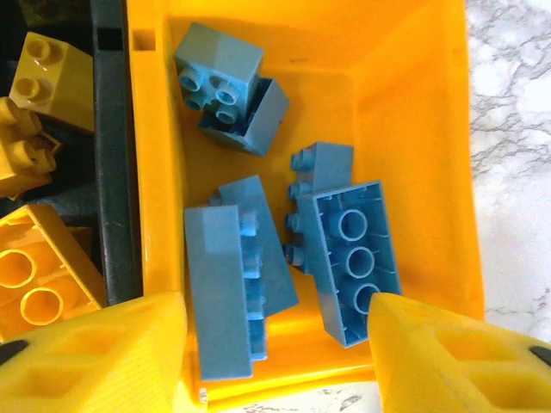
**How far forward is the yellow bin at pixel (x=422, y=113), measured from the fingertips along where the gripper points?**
around 72 millimetres

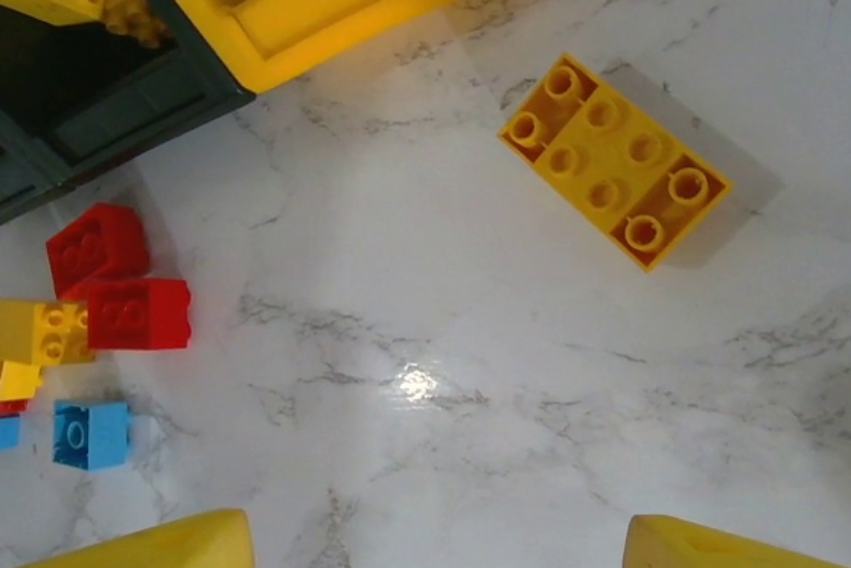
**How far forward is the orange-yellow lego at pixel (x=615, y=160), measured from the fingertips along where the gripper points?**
around 101 millimetres

